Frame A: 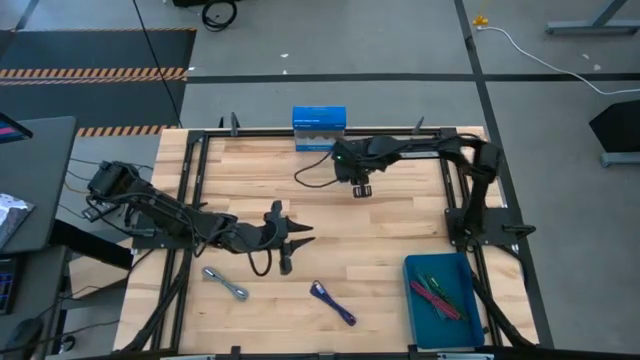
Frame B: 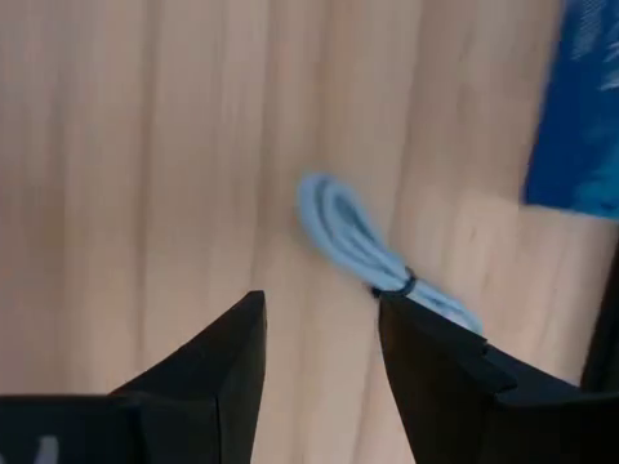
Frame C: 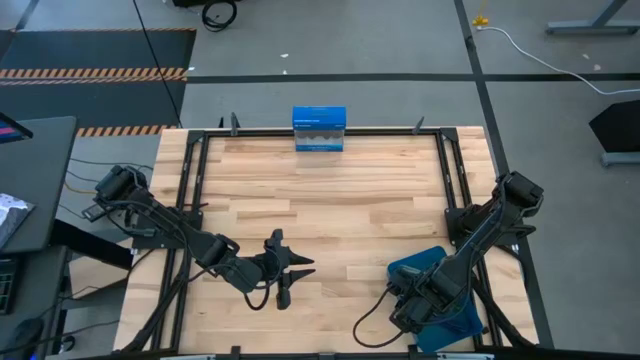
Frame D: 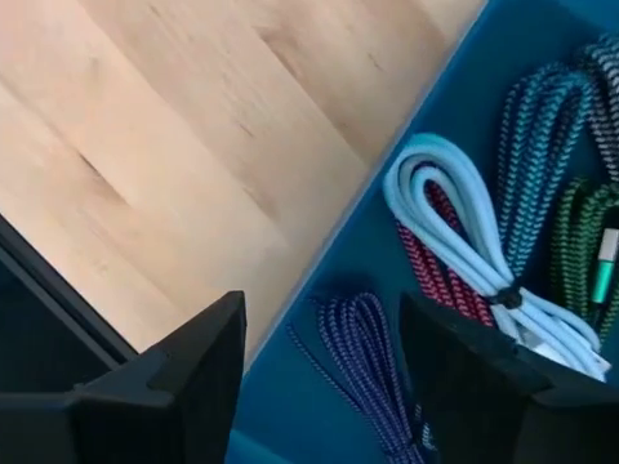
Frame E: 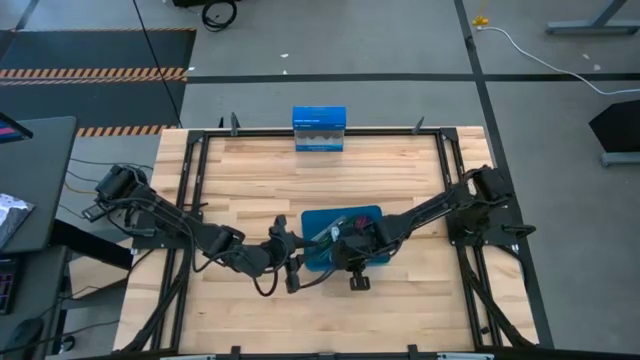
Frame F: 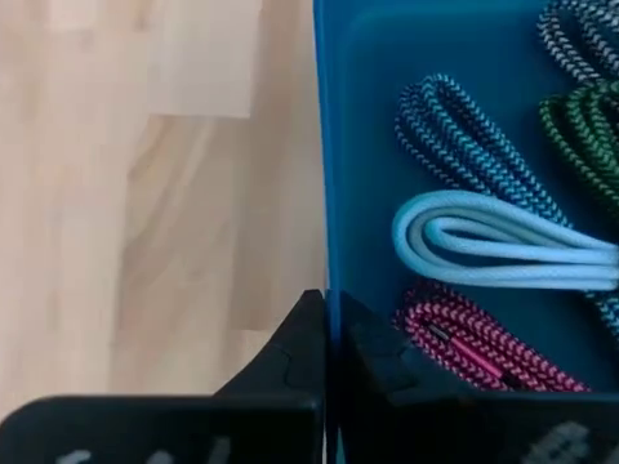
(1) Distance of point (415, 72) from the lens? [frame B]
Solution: Maybe 16.8cm.
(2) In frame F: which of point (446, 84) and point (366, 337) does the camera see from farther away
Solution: Point (446, 84) is farther.
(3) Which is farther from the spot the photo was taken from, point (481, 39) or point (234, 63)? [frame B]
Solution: Point (481, 39) is deeper.
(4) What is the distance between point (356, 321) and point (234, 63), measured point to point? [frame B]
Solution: About 11.4cm.
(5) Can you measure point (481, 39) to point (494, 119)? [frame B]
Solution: Straight line: 3.4cm.
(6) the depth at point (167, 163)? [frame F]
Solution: It's roughly 16.1cm from the lens.
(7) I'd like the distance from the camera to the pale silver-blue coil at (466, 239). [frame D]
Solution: I'd estimate 14.9cm.
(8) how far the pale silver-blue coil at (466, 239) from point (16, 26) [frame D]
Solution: Looks like 19.6cm.
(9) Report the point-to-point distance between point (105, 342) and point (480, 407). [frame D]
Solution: Approximately 19.3cm.
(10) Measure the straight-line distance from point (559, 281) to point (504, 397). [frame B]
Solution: Around 19.2cm.
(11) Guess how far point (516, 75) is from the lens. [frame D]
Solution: Estimated at 14.6cm.
